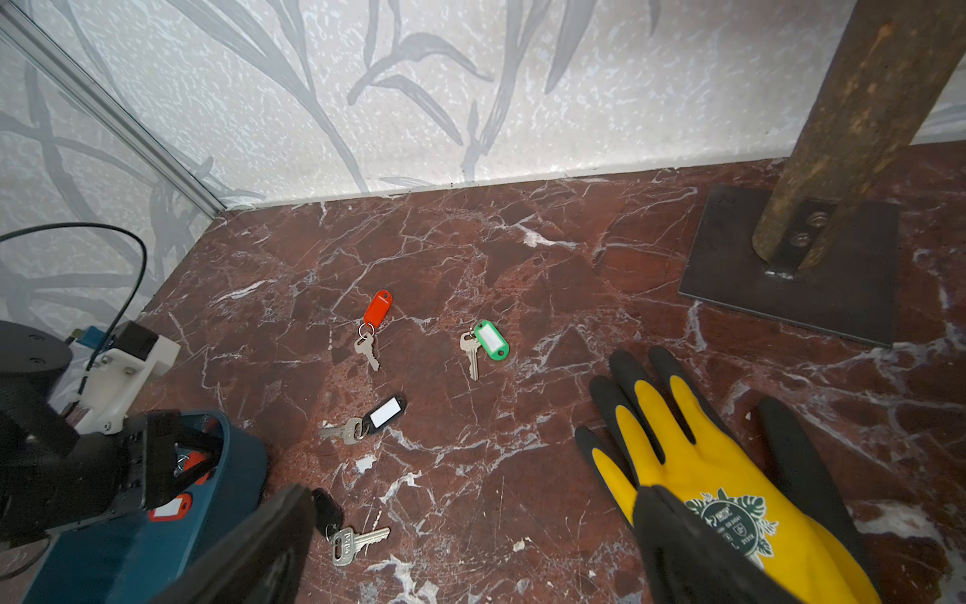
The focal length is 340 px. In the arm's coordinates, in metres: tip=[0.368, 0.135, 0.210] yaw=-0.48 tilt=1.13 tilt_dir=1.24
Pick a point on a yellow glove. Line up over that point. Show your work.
Yellow glove: pixel (689, 458)
Where the gripper would land: (557, 546)
Error right in the picture ≈ 0.099 m
Error up in the picture ≈ 0.045 m
Picture right, in the arm's axes = (cos(yaw), sin(yaw)) = (cos(-0.48), sin(-0.48)) = (0.887, -0.462)
Picture up, in the arm's axes = (-sin(yaw), cos(yaw)) = (0.462, 0.887)
Move = error right × picture right + error up × picture up = 0.099 × (0.887, -0.462) + 0.045 × (0.462, 0.887) = (0.109, -0.006) m
Goal = tip + move = (0.368, 0.135) + (0.109, -0.006) = (0.477, 0.129) m
Length of the move = √(0.109² + (-0.006)²) = 0.109 m
Lined up to begin with (within 0.02 m)? 0.109 ≥ 0.02, so no
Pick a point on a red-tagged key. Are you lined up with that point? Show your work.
Red-tagged key: pixel (380, 305)
Where the gripper would land: (557, 546)
Error right in the picture ≈ -0.179 m
Error up in the picture ≈ 0.231 m
Picture right, in the arm's axes = (cos(yaw), sin(yaw)) = (cos(-0.48), sin(-0.48)) = (0.887, -0.462)
Picture up, in the arm's axes = (-sin(yaw), cos(yaw)) = (0.462, 0.887)
Move = error right × picture right + error up × picture up = -0.179 × (0.887, -0.462) + 0.231 × (0.462, 0.887) = (-0.052, 0.288) m
Goal = tip + move = (0.368, 0.135) + (-0.052, 0.288) = (0.316, 0.423) m
Length of the move = √((-0.052)² + 0.288²) = 0.293 m
Lined up (within 0.02 m)? 0.293 ≥ 0.02, so no
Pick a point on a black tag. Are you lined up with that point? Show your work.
Black tag: pixel (390, 407)
Where the gripper would land: (557, 546)
Error right in the picture ≈ -0.150 m
Error up in the picture ≈ 0.111 m
Picture right, in the arm's axes = (cos(yaw), sin(yaw)) = (cos(-0.48), sin(-0.48)) = (0.887, -0.462)
Picture up, in the arm's axes = (-sin(yaw), cos(yaw)) = (0.462, 0.887)
Move = error right × picture right + error up × picture up = -0.150 × (0.887, -0.462) + 0.111 × (0.462, 0.887) = (-0.082, 0.168) m
Goal = tip + move = (0.368, 0.135) + (-0.082, 0.168) = (0.286, 0.303) m
Length of the move = √((-0.082)² + 0.168²) = 0.187 m
Lined up (within 0.02 m)? 0.187 ≥ 0.02, so no
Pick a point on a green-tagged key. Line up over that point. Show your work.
Green-tagged key: pixel (488, 336)
Where the gripper would land: (557, 546)
Error right in the picture ≈ -0.046 m
Error up in the picture ≈ 0.173 m
Picture right, in the arm's axes = (cos(yaw), sin(yaw)) = (cos(-0.48), sin(-0.48)) = (0.887, -0.462)
Picture up, in the arm's axes = (-sin(yaw), cos(yaw)) = (0.462, 0.887)
Move = error right × picture right + error up × picture up = -0.046 × (0.887, -0.462) + 0.173 × (0.462, 0.887) = (0.039, 0.175) m
Goal = tip + move = (0.368, 0.135) + (0.039, 0.175) = (0.407, 0.310) m
Length of the move = √(0.039² + 0.175²) = 0.179 m
Lined up to begin with (within 0.02 m)? 0.179 ≥ 0.02, so no
